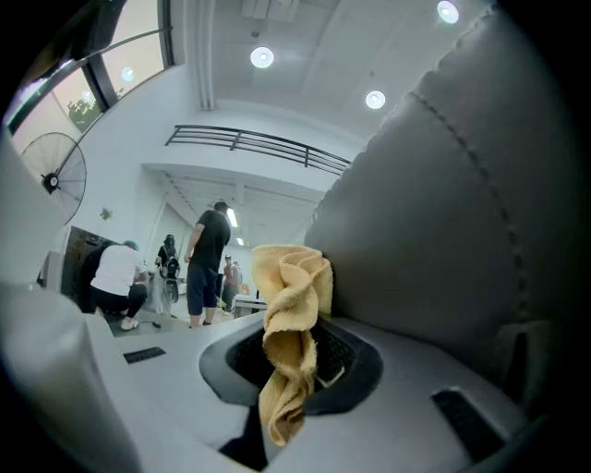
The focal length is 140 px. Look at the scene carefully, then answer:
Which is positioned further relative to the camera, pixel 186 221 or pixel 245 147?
pixel 186 221

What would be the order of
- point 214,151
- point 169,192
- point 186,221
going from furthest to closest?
point 186,221 → point 169,192 → point 214,151

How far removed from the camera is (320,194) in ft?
8.159

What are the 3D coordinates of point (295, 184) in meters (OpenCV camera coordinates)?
(-0.011, -0.947, 2.283)

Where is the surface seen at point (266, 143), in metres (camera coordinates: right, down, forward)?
(-0.613, -2.017, 2.560)

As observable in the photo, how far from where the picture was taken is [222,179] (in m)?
2.582

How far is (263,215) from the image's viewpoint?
4.043 m

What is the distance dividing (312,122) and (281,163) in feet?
7.203

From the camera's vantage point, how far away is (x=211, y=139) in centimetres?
221.9

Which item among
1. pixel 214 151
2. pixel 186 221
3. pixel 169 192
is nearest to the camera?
pixel 214 151

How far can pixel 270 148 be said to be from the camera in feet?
8.233

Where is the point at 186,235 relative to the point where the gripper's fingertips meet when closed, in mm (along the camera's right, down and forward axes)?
(-4054, -234, 4355)

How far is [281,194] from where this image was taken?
2.996m

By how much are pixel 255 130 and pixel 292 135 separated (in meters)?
0.898

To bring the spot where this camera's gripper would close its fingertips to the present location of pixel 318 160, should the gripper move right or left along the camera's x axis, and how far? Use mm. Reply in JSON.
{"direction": "right", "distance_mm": 512}

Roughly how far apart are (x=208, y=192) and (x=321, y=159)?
9.330 ft

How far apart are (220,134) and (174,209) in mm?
2761

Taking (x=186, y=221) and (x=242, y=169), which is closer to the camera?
(x=242, y=169)

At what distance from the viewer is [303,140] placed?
3039 millimetres

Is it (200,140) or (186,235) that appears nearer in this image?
(200,140)

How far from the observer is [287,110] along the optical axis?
2878 millimetres

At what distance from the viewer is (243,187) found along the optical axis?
2697mm

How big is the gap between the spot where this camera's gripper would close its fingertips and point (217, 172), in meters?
2.639

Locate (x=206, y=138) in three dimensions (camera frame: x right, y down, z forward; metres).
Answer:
(-1.822, -2.080, 2.194)

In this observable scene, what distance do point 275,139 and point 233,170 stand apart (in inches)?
53.86

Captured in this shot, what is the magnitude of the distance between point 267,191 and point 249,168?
84.5 centimetres
